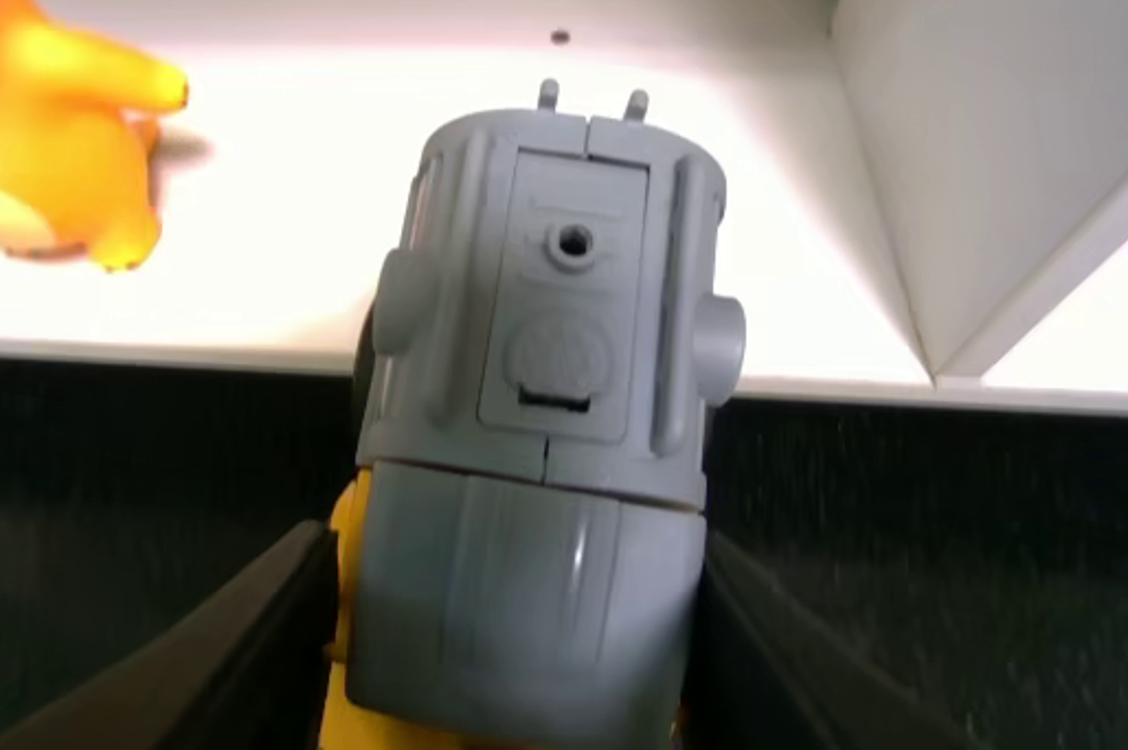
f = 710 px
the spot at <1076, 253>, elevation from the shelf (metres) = 0.055
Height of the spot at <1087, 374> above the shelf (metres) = 0.000
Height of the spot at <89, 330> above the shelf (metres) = 0.000
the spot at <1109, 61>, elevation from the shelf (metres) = 0.084
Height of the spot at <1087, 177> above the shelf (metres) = 0.069
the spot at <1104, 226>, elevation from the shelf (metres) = 0.064
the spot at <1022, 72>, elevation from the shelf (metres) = 0.066
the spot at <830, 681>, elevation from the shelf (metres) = 0.112
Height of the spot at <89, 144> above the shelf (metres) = 0.048
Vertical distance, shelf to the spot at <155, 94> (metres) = 0.054
